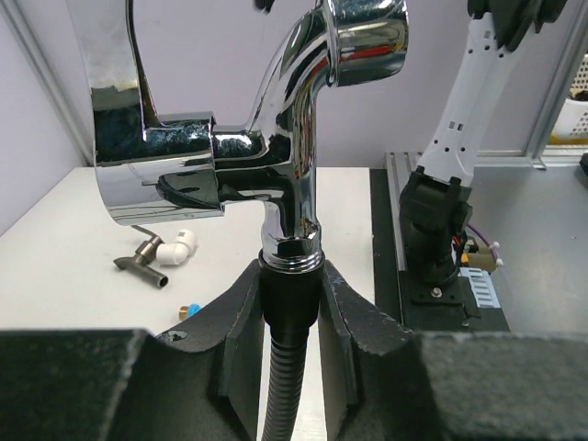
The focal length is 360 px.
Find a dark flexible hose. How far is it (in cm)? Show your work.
Position in the image: (288, 354)
Opposite edges: (269, 386), (301, 389)
Span in pixels = √((301 - 269)² + (389 - 386)²) = 32 px
Physical span ≈ 1.2 cm
Depth = focal length × physical span / span in pixels = 360 × 1.2 / 32 = 13.5 cm
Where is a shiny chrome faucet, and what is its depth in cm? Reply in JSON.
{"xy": [175, 167], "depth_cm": 8.9}
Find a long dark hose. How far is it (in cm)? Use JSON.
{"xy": [290, 296], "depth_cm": 11.5}
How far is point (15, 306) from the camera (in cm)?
54.8
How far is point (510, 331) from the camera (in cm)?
44.8
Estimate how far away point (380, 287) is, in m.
0.53
